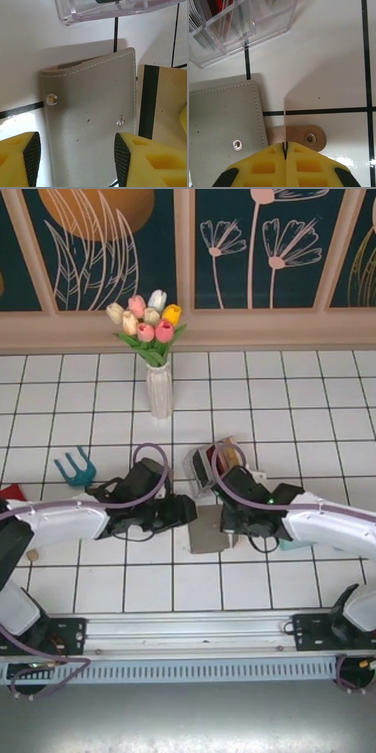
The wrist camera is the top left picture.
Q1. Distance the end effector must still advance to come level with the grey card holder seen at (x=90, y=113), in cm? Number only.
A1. 3.3

